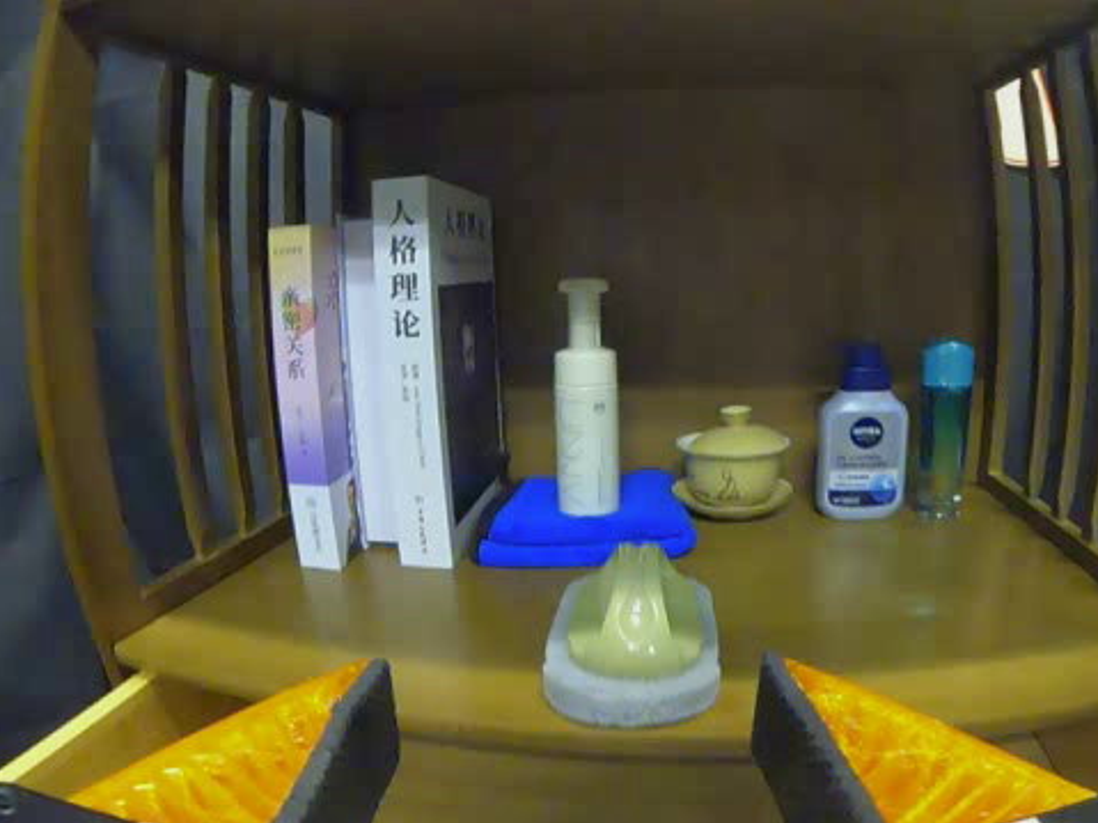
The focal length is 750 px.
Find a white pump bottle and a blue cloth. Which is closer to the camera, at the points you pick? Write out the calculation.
White pump bottle: at (583, 361), depth ~ 49.9 cm
Blue cloth: at (542, 537), depth ~ 45.1 cm
Comparison: 45.1 < 49.9
Answer: blue cloth
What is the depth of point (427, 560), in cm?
45.0
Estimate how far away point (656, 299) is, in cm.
59.0
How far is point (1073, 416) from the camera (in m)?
0.392
